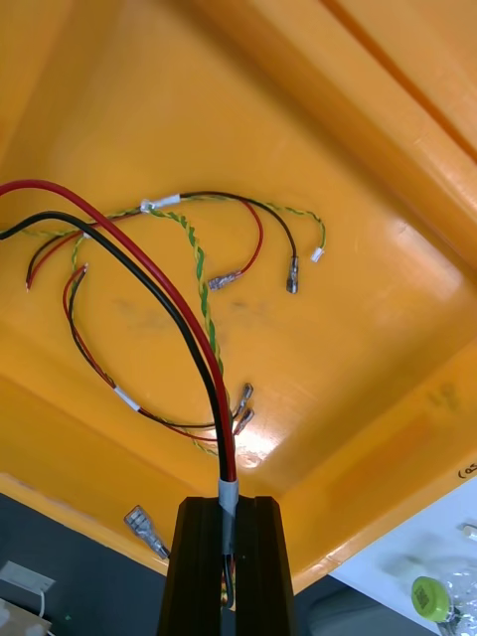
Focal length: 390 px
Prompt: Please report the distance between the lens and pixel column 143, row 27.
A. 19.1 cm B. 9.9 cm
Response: A

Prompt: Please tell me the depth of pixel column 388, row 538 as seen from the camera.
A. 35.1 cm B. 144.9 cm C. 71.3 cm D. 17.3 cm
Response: A

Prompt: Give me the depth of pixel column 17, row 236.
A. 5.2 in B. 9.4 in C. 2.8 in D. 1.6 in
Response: B

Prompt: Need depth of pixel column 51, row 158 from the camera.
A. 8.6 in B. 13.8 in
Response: A

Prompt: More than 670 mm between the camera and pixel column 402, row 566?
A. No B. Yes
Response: A

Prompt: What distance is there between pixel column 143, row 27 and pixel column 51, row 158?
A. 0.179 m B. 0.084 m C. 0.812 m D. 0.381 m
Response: B

